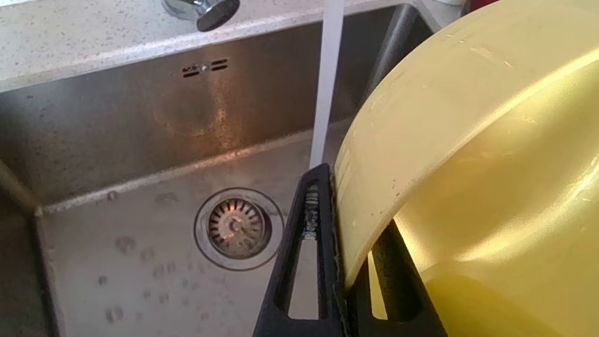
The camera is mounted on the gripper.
**The spot at column 200, row 297 — depth? Report lengths in centimeters. Tell me briefly.**
55.5 centimeters.

**The spot at column 297, row 38 — depth? Report lengths in centimeters. Tell me briefly.**
50.7 centimeters.

**The spot at column 196, row 102 — depth? Report lengths in centimeters. Tell me briefly.**
51.4 centimeters.

**The spot at column 216, row 10 — depth? Report lengths in centimeters. Tell me briefly.**
42.9 centimeters.

**The spot at column 336, row 119 — depth? Report lengths in centimeters. Tell me briefly.**
65.2 centimeters.

**The spot at column 141, row 226 — depth? Report lengths in centimeters. Tell me briefly.**
58.0 centimeters.

